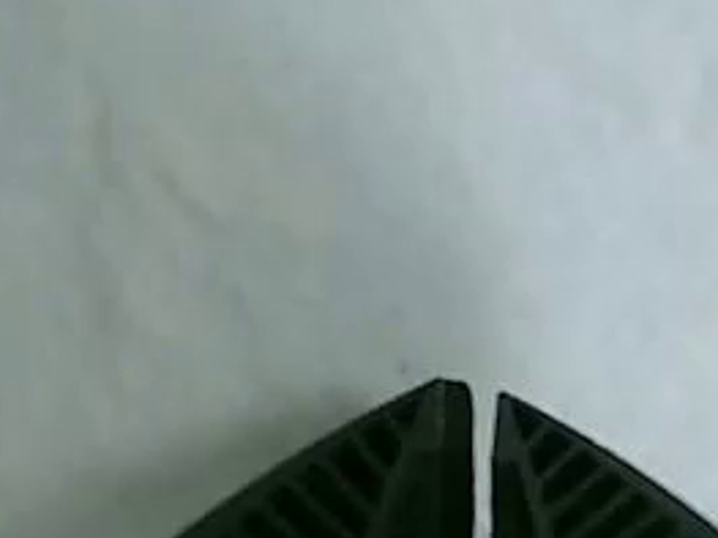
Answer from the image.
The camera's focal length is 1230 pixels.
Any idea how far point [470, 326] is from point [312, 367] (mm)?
17
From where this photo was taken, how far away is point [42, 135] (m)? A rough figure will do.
0.13
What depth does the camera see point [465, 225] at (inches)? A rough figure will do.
5
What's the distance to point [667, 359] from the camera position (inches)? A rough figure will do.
5
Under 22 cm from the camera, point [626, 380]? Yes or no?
Yes
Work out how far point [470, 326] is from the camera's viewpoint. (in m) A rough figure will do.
0.13
